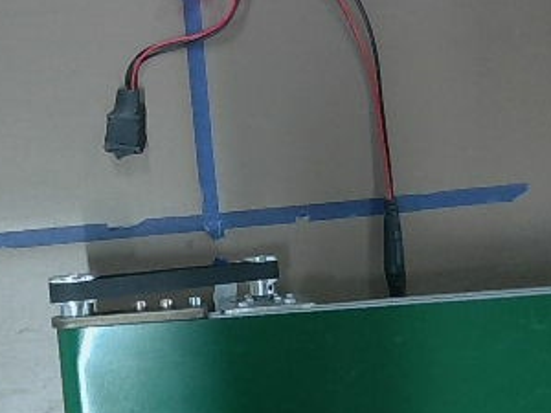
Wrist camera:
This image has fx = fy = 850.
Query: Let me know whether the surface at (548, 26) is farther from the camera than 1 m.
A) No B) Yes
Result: A)
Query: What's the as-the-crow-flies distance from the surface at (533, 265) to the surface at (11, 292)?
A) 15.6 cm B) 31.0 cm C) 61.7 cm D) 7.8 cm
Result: B)
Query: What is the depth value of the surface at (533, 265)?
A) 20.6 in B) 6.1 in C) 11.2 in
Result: A)
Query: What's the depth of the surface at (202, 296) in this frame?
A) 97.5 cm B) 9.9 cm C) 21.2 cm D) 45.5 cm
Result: D)
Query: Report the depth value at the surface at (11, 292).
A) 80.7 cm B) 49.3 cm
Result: B)
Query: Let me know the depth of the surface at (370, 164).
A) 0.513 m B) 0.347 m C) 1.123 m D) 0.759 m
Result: A)
